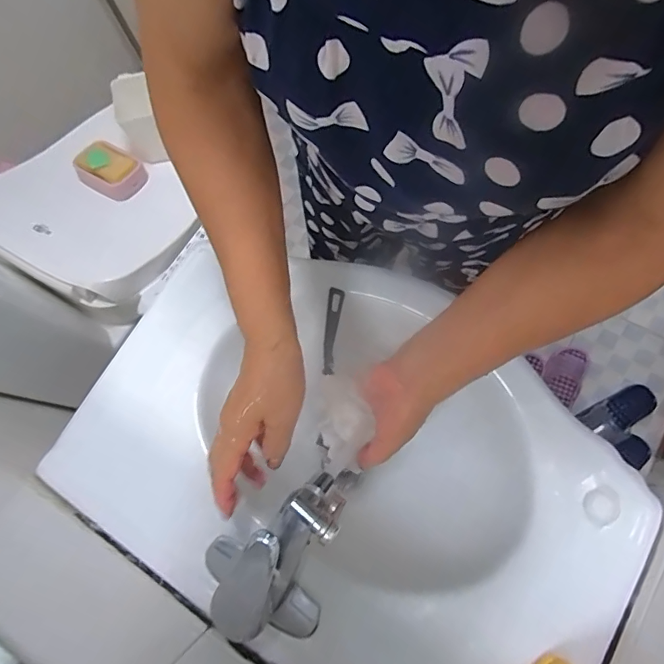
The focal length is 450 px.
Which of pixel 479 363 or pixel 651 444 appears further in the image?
pixel 651 444

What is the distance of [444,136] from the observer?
270mm

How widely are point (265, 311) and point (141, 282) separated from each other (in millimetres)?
565

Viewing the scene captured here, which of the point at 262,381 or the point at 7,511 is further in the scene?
the point at 7,511

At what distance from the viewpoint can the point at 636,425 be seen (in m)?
1.138

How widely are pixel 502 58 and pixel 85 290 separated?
2.433ft

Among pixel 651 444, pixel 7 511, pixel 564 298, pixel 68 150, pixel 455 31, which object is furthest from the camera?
pixel 651 444

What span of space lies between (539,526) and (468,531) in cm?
7.0

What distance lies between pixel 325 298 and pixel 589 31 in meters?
0.364

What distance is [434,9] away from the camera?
0.223 metres

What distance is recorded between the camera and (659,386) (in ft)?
3.818

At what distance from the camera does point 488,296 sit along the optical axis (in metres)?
0.351

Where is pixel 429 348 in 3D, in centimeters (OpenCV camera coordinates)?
(8.4, 1.4, 38.9)

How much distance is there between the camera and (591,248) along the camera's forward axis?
300mm

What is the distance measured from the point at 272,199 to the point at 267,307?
88 mm

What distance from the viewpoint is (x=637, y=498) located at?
0.433 meters

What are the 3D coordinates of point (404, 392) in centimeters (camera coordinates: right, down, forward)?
(6.7, 5.6, 41.3)

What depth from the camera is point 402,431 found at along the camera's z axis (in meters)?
0.429

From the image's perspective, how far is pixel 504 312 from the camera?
0.339 meters

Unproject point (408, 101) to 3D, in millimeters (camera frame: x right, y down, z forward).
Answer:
(45, -136, 266)

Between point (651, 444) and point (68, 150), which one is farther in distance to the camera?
point (651, 444)

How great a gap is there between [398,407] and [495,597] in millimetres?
210

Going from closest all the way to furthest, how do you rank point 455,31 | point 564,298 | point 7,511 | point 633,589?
1. point 455,31
2. point 564,298
3. point 633,589
4. point 7,511
